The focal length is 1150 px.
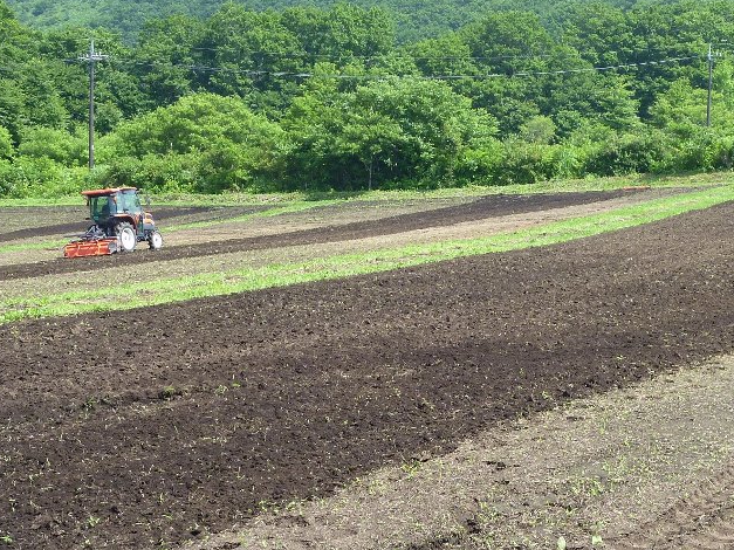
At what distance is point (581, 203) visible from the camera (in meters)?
49.4

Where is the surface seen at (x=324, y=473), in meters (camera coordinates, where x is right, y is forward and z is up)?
(-0.42, 11.43, -1.97)

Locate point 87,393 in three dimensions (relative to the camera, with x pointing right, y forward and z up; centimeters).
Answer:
(-357, 1490, -152)

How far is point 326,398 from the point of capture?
47.4 ft

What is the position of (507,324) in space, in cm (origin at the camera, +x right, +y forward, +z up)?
(235, 1915, -83)

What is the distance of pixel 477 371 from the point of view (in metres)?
15.7

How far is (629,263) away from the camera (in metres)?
26.8

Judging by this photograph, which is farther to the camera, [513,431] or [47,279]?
[47,279]

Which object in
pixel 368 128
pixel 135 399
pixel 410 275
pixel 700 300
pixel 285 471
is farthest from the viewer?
pixel 368 128

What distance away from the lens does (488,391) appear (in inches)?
574

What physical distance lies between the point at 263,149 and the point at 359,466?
58.6m

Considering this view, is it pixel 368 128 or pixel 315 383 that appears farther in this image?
pixel 368 128

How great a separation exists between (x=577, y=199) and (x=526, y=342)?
1376 inches

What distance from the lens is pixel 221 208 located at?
189 ft

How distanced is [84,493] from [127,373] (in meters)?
5.19

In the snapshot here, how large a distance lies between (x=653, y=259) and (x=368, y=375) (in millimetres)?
13837

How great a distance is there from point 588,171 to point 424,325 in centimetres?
4702

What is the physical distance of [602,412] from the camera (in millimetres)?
13413

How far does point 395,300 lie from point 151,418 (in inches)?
357

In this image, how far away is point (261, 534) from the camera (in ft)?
32.2

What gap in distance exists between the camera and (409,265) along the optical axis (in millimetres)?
28167

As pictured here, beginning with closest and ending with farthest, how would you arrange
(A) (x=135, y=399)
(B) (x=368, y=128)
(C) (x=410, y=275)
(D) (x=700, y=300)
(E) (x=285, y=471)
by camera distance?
(E) (x=285, y=471) < (A) (x=135, y=399) < (D) (x=700, y=300) < (C) (x=410, y=275) < (B) (x=368, y=128)
